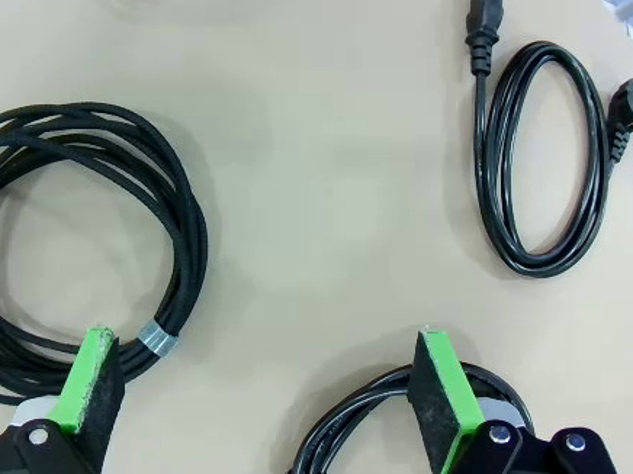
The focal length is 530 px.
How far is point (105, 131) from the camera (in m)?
0.239
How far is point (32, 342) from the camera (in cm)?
22.2
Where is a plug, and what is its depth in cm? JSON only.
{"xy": [487, 5], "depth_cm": 27.2}
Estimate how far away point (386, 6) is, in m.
0.279
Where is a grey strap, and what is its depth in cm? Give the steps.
Position in the image: (157, 341)
Endpoints: (142, 328), (170, 349)
Size in pixels = sqrt((170 - 142)**2 + (349 - 328)**2) = 35 px
Physical size ~ 1.6 cm
Depth = focal length * physical size / size in pixels = 530 * 1.6 / 35 = 24.2 cm
